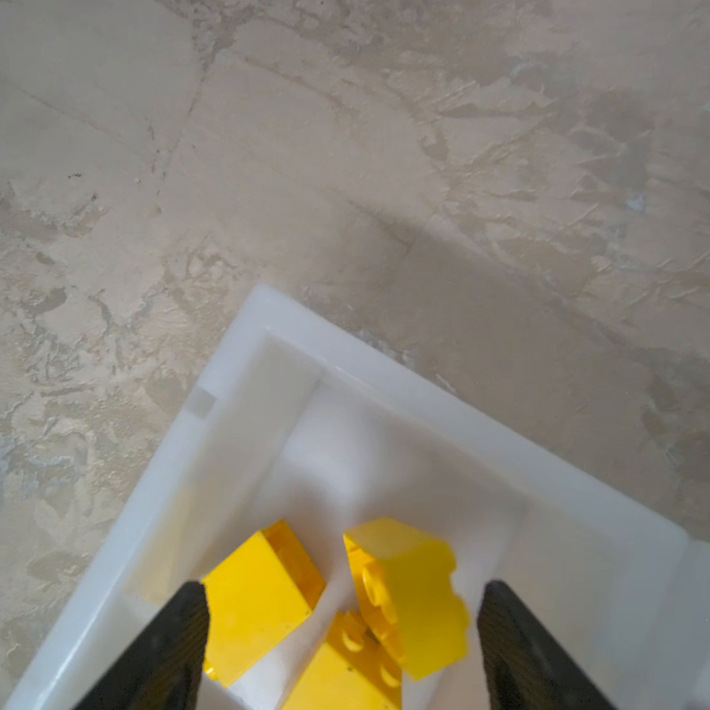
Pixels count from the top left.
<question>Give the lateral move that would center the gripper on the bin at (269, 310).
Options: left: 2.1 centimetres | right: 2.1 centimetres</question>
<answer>left: 2.1 centimetres</answer>
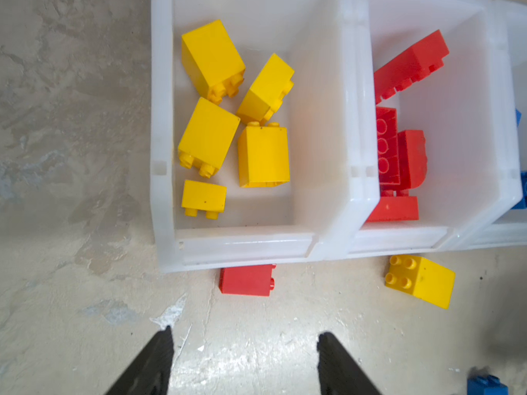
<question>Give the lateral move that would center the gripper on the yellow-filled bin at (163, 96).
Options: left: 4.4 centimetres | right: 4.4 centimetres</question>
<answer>left: 4.4 centimetres</answer>
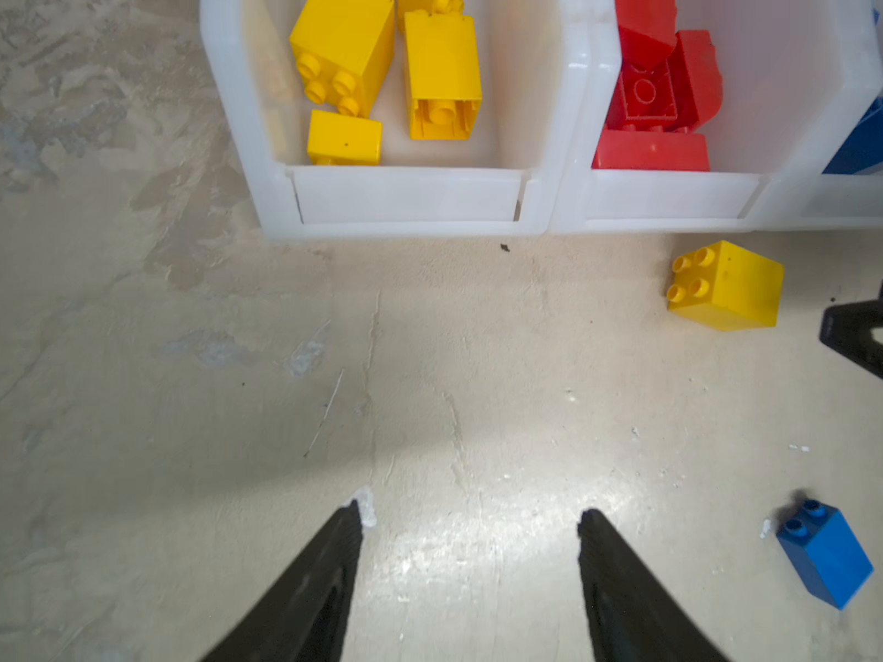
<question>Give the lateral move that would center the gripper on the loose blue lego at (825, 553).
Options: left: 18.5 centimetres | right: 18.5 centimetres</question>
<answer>right: 18.5 centimetres</answer>
